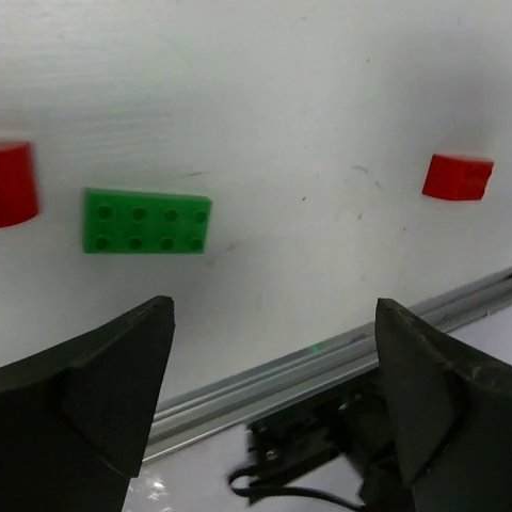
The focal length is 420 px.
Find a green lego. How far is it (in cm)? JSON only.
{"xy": [126, 223], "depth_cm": 21.1}
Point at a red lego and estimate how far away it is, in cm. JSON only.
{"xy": [458, 178], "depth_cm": 31.5}
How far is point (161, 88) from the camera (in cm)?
20.1
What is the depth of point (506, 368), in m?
0.083
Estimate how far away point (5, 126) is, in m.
0.177
